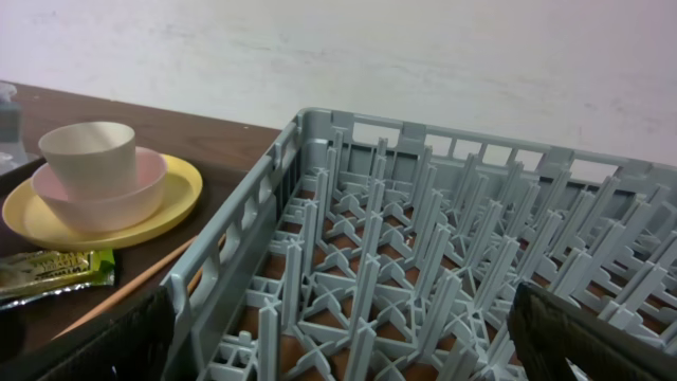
Question: gripper has to go right for the pale pink bowl at pixel (111, 213)?
Answer: no

Question: Distance of the white cup at pixel (99, 165) from the lens?
Answer: approx. 30.4cm

Question: Sideways, where's the white cup at pixel (99, 165) compared to the fingertips?
Answer: 21.2cm to the left

